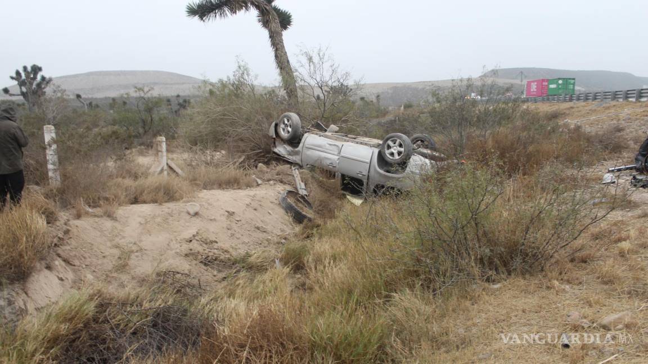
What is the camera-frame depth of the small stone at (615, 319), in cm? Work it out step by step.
Edges: (598, 325), (633, 317)
Real span across the view: about 27.2 cm
Span in the image = sqrt((633 - 598)^2 + (325 - 317)^2) = 36 px
Focal length: about 420 px
Distance = focal length * real span / span in the image = 420 * 27.2 / 36 = 317.3 cm
